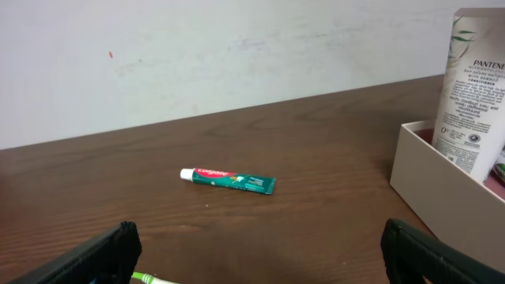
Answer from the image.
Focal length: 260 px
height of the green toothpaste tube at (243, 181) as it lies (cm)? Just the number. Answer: 2.1
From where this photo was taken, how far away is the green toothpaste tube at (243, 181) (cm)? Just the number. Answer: 36.8
